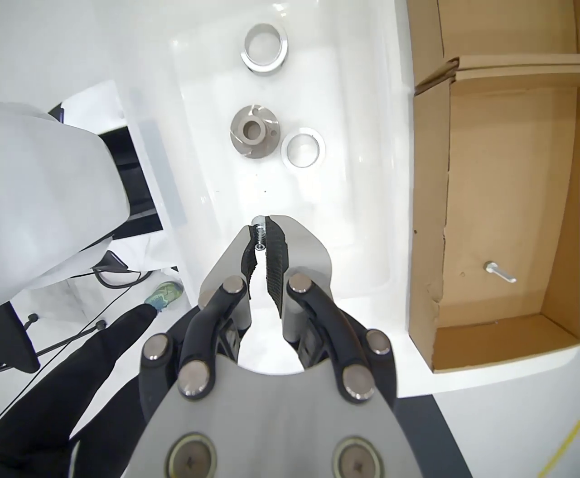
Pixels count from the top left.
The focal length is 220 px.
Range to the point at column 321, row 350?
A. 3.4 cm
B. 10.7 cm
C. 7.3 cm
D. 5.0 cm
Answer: C.
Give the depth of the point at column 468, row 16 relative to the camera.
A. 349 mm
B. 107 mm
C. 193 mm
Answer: C.
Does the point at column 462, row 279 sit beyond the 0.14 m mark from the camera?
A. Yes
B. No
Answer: A.
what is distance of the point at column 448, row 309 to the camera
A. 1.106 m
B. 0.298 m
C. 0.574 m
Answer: B.
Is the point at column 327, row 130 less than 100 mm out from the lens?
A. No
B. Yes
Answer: A.
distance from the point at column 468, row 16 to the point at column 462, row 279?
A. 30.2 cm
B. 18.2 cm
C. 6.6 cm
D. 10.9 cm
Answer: A.
